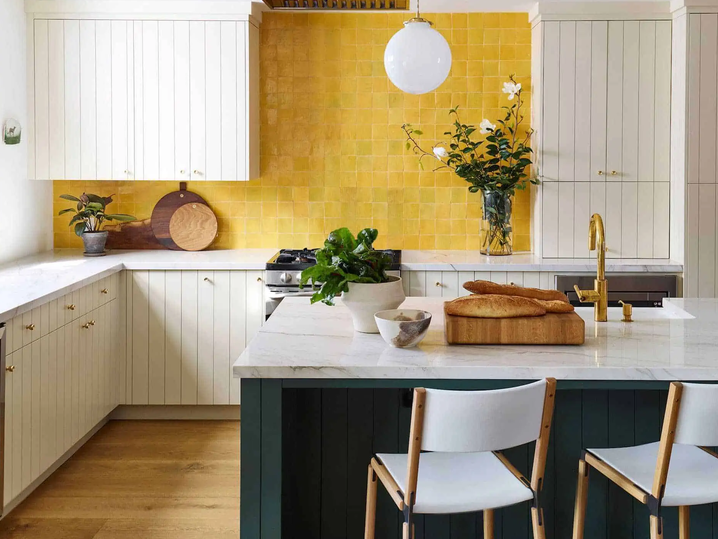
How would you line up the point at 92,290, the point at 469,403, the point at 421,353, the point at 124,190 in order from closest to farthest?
the point at 469,403 → the point at 421,353 → the point at 92,290 → the point at 124,190

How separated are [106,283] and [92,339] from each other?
1.01ft

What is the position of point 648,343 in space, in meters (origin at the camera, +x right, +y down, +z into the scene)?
(0.83, 0.21, 2.33)

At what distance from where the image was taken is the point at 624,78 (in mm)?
4257

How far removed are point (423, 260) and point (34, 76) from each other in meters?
2.26

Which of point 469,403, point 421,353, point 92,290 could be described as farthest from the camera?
point 92,290

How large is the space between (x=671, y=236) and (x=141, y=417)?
9.81 feet

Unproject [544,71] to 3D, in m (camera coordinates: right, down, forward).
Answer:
(0.98, -1.04, 4.27)

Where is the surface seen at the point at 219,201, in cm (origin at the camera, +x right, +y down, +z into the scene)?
(-82, -40, 492)

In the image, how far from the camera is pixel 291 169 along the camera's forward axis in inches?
193

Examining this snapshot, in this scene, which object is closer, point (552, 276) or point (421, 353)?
point (421, 353)

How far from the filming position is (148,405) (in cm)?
442

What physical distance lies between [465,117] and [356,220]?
2.91ft

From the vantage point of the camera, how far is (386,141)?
4860 millimetres

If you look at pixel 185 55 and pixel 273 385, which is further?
pixel 185 55

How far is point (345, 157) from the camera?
16.0 ft

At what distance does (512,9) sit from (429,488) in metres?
3.21

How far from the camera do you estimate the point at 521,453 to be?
7.95 ft

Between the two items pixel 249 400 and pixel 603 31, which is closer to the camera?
pixel 249 400

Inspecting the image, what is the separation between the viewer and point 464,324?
2.30m

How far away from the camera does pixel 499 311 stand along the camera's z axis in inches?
90.6

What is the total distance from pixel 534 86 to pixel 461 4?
0.61 m

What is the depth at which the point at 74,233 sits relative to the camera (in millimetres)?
4911
